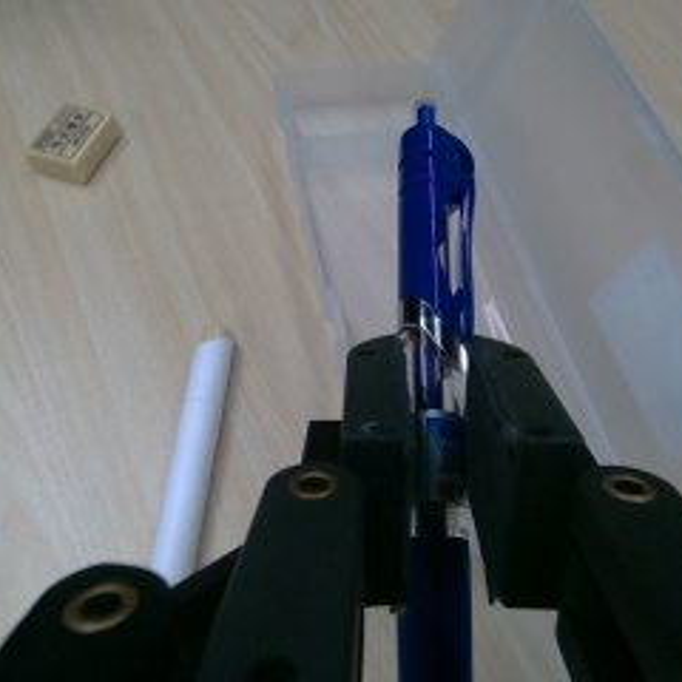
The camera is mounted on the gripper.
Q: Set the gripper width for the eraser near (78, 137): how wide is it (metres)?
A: 0.025 m
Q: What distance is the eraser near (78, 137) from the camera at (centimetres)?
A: 24.8 cm
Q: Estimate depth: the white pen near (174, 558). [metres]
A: 0.176 m
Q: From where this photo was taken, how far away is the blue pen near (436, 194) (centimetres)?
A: 10.4 cm
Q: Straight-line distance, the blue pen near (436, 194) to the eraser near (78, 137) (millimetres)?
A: 201 mm
